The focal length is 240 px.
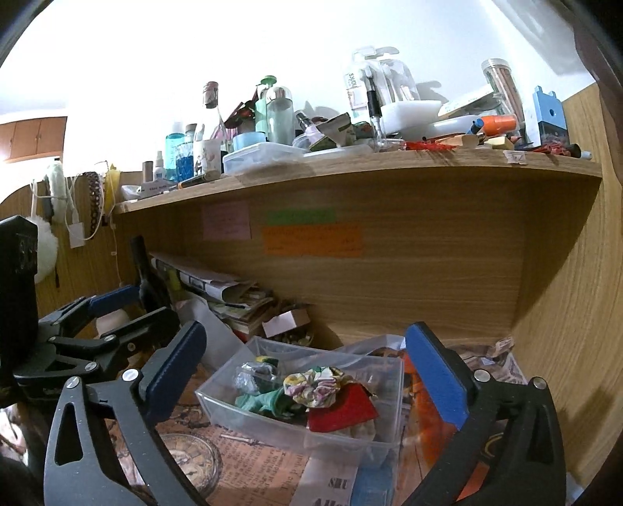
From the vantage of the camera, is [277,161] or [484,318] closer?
[277,161]

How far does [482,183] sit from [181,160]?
0.489 metres

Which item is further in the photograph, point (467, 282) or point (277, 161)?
point (467, 282)

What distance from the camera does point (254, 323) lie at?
1.480 feet

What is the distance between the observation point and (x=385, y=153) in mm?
175

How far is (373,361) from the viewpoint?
331mm

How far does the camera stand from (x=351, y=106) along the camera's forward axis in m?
0.329

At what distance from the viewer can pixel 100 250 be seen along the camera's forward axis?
0.361 meters

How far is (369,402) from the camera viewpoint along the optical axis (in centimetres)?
23.6

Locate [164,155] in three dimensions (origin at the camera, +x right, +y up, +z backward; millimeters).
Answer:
(-292, 211, -401)

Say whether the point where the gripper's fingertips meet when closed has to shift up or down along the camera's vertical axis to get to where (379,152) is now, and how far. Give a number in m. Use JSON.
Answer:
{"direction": "up", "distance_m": 0.124}

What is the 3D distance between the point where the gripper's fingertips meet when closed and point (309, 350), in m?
0.260

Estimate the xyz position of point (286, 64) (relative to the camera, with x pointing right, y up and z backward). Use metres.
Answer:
(-0.039, 0.383, -0.361)

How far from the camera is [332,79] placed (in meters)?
0.335

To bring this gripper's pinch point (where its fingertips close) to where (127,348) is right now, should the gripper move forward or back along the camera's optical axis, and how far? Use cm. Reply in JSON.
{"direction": "back", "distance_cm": 3.4}

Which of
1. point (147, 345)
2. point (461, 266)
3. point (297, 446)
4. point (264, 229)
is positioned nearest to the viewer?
point (147, 345)

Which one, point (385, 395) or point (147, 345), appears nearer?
point (147, 345)

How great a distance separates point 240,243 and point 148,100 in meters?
0.617

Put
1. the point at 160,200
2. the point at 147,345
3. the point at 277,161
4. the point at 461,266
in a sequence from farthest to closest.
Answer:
the point at 461,266
the point at 160,200
the point at 277,161
the point at 147,345

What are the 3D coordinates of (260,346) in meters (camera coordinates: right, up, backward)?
(-0.080, -0.158, -0.400)

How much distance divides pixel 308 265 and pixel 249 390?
0.263m

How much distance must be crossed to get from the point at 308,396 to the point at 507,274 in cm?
38.9

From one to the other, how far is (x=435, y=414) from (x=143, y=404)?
374 millimetres

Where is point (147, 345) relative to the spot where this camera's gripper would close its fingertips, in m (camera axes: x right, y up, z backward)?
(-0.090, -0.013, 0.022)

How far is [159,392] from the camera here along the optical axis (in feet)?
0.190

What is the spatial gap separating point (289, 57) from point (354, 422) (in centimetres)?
59.9

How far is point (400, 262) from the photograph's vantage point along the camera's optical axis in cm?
40.3
